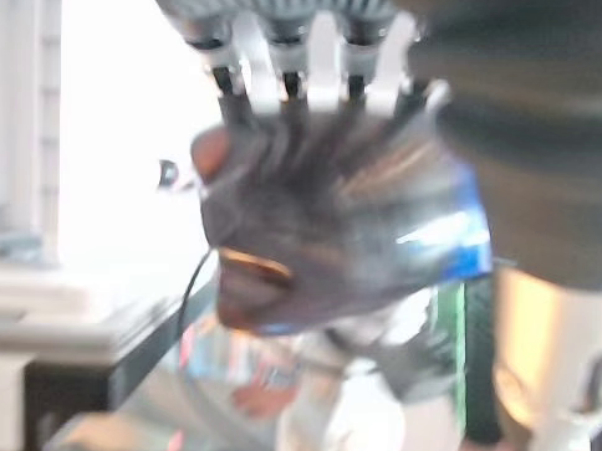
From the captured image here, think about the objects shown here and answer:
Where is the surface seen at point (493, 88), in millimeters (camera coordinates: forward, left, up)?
(62, -31, 22)

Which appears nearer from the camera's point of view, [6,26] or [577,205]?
[577,205]

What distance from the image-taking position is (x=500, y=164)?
6.8 centimetres

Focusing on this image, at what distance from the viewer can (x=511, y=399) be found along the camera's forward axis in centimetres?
11.5

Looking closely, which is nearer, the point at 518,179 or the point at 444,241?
the point at 518,179

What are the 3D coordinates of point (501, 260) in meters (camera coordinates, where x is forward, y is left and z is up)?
(0.085, -0.046, -0.008)

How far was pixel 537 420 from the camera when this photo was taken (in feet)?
0.38

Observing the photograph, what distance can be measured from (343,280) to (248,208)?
0.04 metres

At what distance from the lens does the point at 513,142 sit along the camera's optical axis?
2.53 inches

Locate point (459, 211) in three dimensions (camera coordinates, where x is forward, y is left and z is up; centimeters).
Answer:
(13.1, -5.5, 0.5)

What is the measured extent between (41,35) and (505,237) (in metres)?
0.30

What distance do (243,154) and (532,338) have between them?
10.8 centimetres

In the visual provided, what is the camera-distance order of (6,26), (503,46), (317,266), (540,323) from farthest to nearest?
(6,26) > (317,266) > (540,323) > (503,46)

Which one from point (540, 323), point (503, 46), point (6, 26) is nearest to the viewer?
point (503, 46)

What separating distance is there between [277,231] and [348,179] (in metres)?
0.03

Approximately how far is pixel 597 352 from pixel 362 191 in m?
0.08

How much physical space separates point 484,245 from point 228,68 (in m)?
0.11

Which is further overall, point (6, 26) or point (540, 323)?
point (6, 26)

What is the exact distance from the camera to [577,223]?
66 mm

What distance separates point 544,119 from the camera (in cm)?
5.9

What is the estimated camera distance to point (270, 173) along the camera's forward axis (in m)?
0.14

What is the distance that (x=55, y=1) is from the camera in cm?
27.0

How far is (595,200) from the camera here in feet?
0.20
